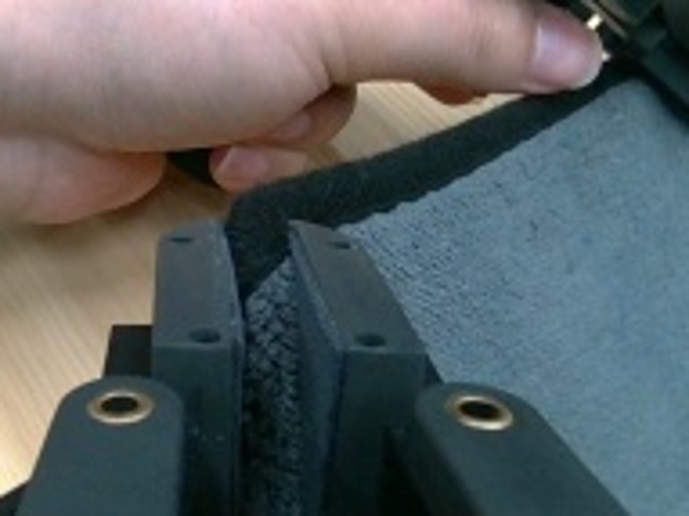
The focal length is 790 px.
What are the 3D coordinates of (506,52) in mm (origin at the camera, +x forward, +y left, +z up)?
(176, -33, 44)

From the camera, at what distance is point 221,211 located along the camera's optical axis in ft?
0.739

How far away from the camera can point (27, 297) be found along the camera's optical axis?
19.0 cm

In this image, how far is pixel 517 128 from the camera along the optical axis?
200 mm

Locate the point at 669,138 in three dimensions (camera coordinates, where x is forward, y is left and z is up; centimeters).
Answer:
(20.9, -7.7, 2.9)

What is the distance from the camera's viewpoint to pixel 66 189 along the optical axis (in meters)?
0.167

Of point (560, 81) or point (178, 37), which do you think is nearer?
point (178, 37)

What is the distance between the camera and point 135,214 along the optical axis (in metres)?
0.216

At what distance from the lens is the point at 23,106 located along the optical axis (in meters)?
0.145

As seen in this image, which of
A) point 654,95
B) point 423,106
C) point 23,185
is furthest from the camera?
point 423,106

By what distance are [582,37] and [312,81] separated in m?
0.065

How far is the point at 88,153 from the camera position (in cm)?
16.4

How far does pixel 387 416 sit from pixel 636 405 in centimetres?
12.1

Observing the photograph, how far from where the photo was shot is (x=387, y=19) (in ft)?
0.519

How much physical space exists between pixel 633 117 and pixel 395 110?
0.281 feet

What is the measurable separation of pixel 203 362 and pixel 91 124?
0.091 meters

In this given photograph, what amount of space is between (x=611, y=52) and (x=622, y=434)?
0.098 meters

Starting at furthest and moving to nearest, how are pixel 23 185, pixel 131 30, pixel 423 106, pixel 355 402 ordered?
pixel 423 106
pixel 23 185
pixel 131 30
pixel 355 402

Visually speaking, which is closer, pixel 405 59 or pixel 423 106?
pixel 405 59

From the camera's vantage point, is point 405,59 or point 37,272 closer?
point 405,59

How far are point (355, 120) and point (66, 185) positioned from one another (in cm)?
12.1

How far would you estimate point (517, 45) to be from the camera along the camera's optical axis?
0.176 metres

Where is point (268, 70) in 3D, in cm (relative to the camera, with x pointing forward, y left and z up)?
(15.1, 1.5, 3.6)
